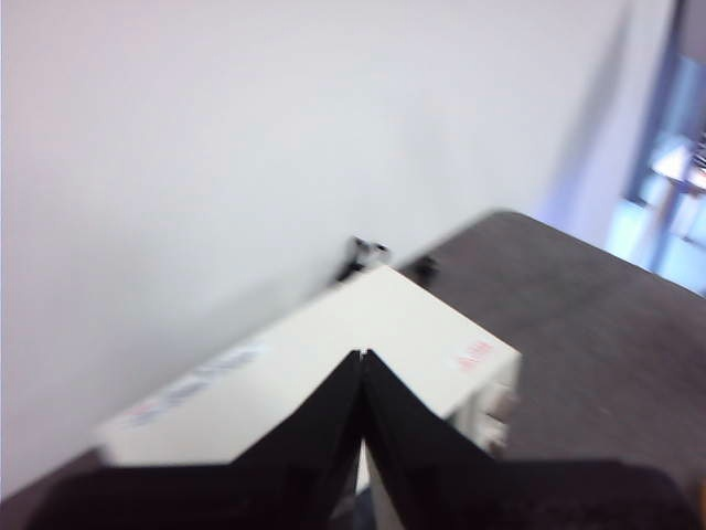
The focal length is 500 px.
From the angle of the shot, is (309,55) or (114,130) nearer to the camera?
(114,130)

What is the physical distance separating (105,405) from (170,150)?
35.5cm

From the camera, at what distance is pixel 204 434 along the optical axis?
1.466 ft

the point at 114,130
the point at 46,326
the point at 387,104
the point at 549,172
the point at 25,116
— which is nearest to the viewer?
the point at 25,116

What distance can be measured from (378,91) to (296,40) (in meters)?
0.16

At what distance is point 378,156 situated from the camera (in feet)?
2.64

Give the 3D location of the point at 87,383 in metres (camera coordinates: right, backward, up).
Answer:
(-0.350, -0.643, -0.151)

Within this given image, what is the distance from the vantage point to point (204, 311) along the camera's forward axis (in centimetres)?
71.2

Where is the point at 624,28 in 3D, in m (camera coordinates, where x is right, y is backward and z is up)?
(0.609, -1.164, 0.551)

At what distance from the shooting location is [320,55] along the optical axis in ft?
2.15

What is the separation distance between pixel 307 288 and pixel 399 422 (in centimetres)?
74.2

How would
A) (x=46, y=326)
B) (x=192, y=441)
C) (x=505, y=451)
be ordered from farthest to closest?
(x=505, y=451) > (x=46, y=326) > (x=192, y=441)

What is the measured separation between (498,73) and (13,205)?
78.1 cm

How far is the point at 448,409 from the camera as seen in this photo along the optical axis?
45.6 cm

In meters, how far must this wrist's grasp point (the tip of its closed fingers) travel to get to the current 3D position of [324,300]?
0.45

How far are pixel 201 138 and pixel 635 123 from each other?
1.31 m

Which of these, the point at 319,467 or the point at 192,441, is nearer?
the point at 319,467

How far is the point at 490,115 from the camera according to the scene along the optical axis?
95.5 centimetres

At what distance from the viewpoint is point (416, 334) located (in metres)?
0.53

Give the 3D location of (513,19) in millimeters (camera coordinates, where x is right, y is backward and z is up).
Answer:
(265, -880, 431)

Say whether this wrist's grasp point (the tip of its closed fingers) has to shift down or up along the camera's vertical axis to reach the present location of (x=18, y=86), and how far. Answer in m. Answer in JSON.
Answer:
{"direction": "up", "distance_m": 0.196}

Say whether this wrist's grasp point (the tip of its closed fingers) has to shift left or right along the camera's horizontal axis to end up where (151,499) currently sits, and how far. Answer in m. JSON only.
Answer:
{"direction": "left", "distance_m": 0.023}

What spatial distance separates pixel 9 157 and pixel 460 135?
2.273 feet

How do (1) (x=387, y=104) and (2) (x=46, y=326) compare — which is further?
(1) (x=387, y=104)

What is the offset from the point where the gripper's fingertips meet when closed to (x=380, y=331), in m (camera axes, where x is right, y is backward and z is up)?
(0.019, -0.411, -0.041)

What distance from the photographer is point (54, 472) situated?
0.66m

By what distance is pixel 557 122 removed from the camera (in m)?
1.14
